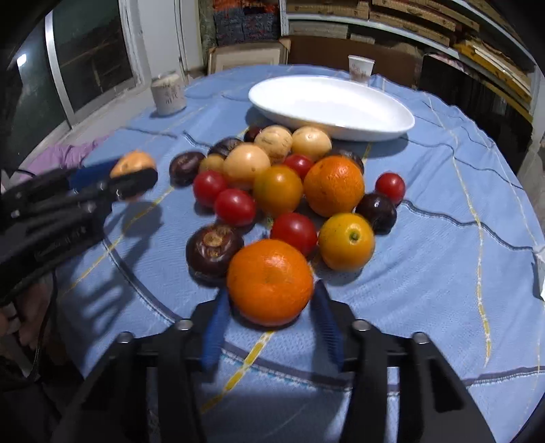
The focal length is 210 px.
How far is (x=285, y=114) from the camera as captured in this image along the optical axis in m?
0.202

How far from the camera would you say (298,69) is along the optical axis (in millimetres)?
534

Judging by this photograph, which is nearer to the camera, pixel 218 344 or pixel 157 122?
pixel 218 344

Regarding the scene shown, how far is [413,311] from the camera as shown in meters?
0.107

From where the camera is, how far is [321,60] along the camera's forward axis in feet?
3.238

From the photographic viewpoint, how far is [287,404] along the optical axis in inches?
3.17

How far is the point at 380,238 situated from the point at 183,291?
0.146 m

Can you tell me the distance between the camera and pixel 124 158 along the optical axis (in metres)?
0.129

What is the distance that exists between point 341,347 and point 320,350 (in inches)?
1.50

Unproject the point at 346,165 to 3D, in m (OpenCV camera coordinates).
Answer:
(0.051, -0.047, 0.136)

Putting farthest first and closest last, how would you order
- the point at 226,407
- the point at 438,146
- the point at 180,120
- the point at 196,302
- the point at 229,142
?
the point at 180,120
the point at 438,146
the point at 229,142
the point at 196,302
the point at 226,407

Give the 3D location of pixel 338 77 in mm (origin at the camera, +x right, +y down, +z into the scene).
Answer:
(193, -461, 479)

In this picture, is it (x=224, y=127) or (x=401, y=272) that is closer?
(x=401, y=272)

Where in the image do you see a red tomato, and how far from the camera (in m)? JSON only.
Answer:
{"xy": [294, 232], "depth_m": 0.127}

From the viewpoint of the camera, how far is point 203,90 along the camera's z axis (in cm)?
42.2

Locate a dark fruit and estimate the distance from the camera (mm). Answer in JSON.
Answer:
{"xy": [214, 248], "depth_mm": 124}

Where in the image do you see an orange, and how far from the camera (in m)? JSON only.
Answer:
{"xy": [270, 282], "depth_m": 0.094}

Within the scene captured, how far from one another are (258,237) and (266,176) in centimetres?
4.5

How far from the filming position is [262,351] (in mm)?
101

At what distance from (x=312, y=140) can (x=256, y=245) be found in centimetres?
13.2
